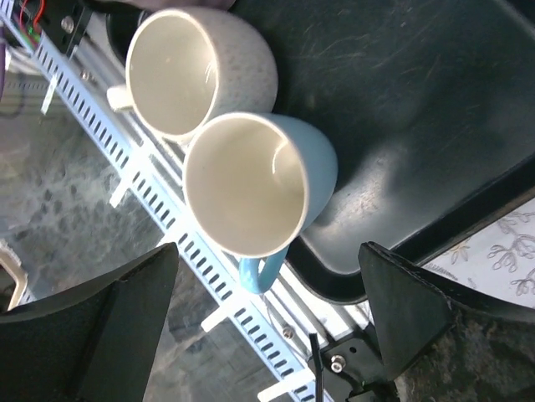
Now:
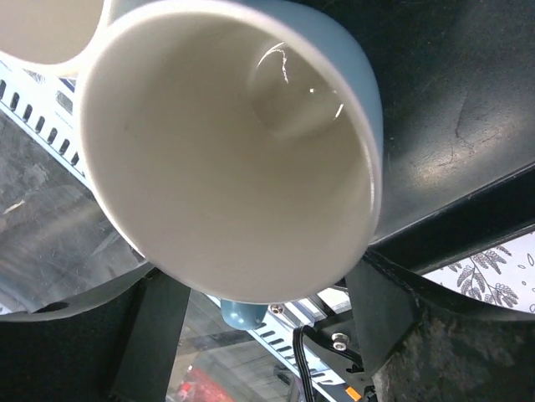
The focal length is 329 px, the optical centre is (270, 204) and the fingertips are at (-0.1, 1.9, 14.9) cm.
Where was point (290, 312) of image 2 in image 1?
[298, 338]
